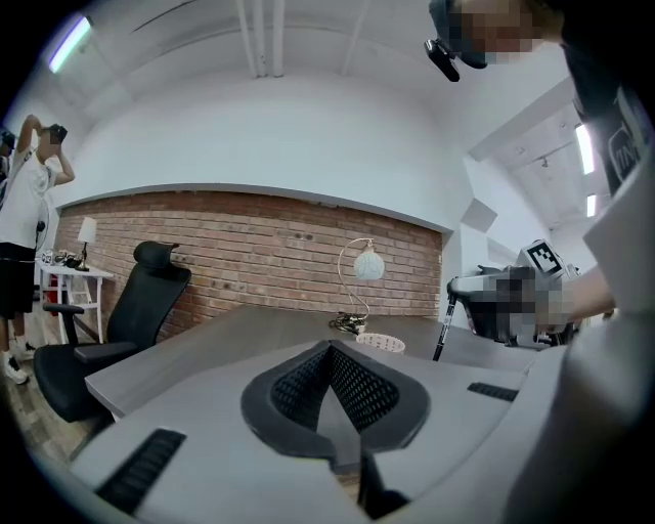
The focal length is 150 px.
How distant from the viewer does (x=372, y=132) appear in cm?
97.4

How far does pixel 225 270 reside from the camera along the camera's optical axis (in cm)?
83.0

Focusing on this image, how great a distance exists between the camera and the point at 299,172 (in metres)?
0.838

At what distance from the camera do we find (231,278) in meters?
0.832

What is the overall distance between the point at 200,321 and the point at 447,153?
2.349 m

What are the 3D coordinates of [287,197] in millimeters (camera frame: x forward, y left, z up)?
(895, 255, 400)

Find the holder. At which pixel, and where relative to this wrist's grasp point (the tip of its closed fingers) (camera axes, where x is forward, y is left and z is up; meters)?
(381, 344), offset (0.162, -0.095, -0.108)

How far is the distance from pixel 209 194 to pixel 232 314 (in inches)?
32.82

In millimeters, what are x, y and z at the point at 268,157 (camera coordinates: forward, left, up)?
(815, 370, 650)

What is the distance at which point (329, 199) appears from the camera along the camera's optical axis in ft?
2.927

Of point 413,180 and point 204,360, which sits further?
point 413,180

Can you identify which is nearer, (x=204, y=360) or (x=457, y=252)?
(x=204, y=360)

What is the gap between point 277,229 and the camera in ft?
3.000

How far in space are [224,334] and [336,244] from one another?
76.1 cm

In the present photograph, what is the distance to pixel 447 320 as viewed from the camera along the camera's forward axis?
0.203 meters

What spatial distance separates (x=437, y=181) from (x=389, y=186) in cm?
53.1

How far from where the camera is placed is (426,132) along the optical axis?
110.8 centimetres

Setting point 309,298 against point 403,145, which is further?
point 403,145
